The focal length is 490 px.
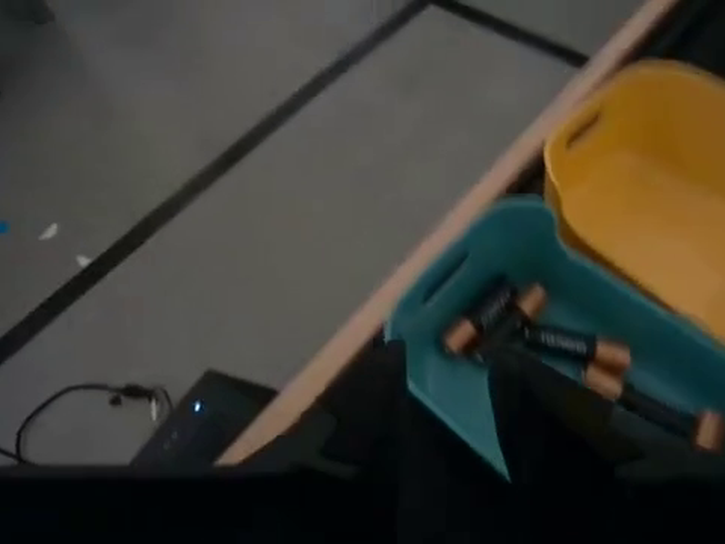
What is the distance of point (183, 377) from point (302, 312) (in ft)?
1.02

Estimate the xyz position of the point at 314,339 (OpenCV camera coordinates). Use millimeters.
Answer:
(-110, 159, 1168)

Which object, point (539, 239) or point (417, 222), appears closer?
point (539, 239)

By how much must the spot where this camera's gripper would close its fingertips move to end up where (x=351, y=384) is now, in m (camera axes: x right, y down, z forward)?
(-0.021, -0.001, -0.026)

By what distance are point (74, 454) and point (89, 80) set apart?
1306 mm

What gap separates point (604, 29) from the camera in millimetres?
1553

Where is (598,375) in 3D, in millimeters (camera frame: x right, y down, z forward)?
(113, 49, 223)

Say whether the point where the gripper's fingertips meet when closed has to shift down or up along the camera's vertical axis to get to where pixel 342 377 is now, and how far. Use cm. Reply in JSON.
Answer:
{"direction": "down", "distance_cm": 3.2}

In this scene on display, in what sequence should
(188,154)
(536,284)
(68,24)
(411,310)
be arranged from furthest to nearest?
1. (68,24)
2. (188,154)
3. (536,284)
4. (411,310)

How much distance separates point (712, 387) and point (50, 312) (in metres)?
1.47

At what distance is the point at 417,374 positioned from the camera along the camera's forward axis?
23.5cm

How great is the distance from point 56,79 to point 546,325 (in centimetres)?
208.8

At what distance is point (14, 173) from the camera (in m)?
1.60

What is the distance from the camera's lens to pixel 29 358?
1.26 metres

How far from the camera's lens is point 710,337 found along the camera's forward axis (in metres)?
0.20

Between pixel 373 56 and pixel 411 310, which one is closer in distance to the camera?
pixel 411 310

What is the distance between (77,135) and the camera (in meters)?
1.65

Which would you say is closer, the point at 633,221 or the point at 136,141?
the point at 633,221

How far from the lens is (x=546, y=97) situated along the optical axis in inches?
56.90

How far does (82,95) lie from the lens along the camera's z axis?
1.75 metres

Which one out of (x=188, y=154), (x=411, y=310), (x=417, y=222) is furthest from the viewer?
(x=188, y=154)

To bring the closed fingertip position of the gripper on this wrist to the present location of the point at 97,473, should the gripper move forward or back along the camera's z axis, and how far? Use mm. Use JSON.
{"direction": "back", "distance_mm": 73}

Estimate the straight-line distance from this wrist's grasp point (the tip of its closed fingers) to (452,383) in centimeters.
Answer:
13.4

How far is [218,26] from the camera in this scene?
1848mm

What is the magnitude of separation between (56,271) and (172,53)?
2.954 feet

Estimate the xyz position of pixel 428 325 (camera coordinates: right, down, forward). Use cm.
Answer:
(3.1, 2.5, 22.6)

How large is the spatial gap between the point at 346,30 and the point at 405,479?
1782 millimetres
